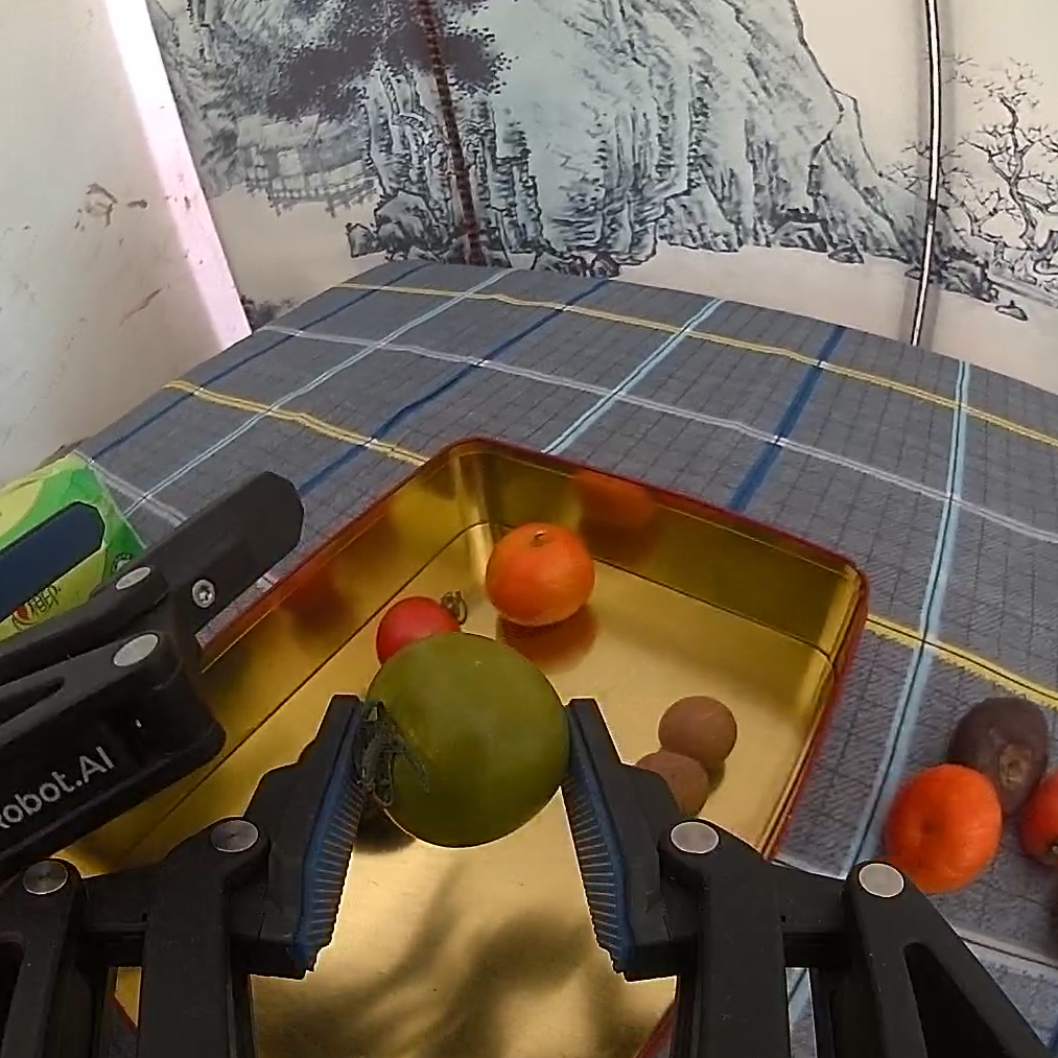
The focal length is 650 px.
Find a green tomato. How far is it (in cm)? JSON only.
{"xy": [471, 739], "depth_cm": 10.0}
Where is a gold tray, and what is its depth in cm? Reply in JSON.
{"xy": [835, 612], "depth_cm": 19.7}
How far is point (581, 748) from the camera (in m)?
0.102
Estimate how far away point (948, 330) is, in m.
0.445
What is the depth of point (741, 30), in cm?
38.2
